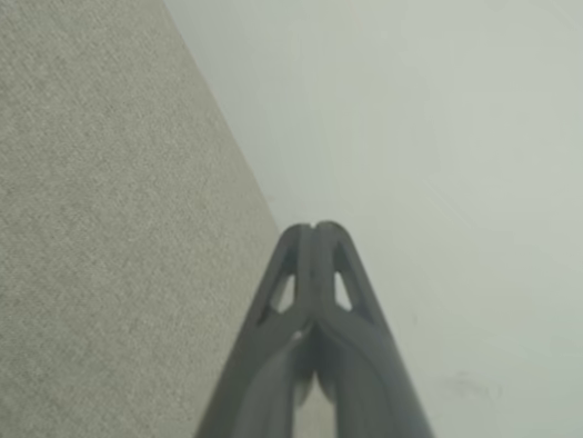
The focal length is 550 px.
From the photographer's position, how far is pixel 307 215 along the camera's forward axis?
69.2cm

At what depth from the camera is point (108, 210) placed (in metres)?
0.250

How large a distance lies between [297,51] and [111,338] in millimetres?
421

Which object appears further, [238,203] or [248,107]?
[248,107]

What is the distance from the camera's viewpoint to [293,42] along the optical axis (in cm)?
57.1

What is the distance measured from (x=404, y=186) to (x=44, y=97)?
49.0 cm

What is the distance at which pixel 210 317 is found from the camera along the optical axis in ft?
1.004

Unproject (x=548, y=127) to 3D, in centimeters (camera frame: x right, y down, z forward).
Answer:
(29.2, -10.5, 59.6)

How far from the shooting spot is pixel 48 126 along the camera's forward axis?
0.753 feet

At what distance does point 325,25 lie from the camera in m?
0.558

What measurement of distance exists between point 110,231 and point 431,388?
73.6 cm

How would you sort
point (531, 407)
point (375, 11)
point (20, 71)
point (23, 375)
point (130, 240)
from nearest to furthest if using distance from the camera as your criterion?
1. point (23, 375)
2. point (20, 71)
3. point (130, 240)
4. point (375, 11)
5. point (531, 407)

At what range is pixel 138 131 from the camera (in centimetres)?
29.1

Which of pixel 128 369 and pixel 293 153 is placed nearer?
pixel 128 369

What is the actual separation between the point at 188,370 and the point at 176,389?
0.044 feet

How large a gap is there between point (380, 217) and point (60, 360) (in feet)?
1.724

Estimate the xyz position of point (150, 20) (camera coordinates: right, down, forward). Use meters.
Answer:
(-0.086, -0.122, 0.335)

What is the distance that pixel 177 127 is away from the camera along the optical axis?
33.2cm

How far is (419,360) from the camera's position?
2.720ft

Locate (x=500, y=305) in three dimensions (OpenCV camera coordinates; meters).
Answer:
(0.296, 0.122, 0.756)

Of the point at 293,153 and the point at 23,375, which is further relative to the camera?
the point at 293,153

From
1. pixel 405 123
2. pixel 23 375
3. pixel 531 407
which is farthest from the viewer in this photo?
pixel 531 407

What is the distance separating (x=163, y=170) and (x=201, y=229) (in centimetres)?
4.2
